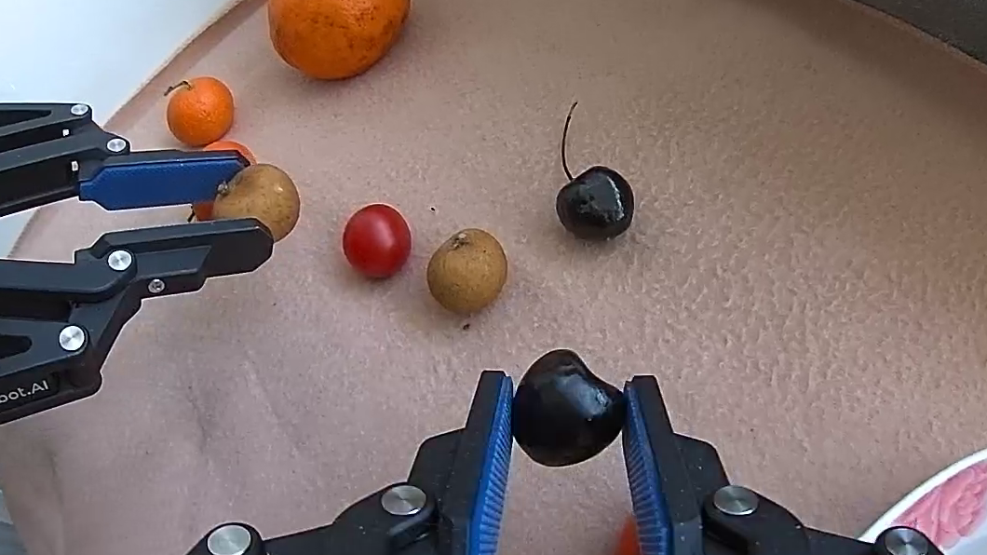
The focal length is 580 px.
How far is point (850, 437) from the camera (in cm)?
14.9
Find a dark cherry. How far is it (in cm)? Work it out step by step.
Position in the image: (568, 412)
Edges: (521, 379), (603, 447)
Size in the image = √((603 − 521)² + (447 − 379)²) = 107 px
Real size ≈ 2.2 cm
Distance from the camera = focal length × real size / size in the image = 580 × 2.2 / 107 = 11.9 cm
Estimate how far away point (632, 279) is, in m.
0.186
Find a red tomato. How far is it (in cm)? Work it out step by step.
Position in the image: (377, 236)
Edges: (377, 204), (377, 277)
Size in the image = 277 − 204 = 73 px
Real size ≈ 2.6 cm
Distance from the camera = focal length × real size / size in the image = 580 × 2.6 / 73 = 20.7 cm
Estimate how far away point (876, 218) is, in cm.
18.1
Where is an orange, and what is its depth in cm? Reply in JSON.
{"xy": [341, 5], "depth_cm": 22.6}
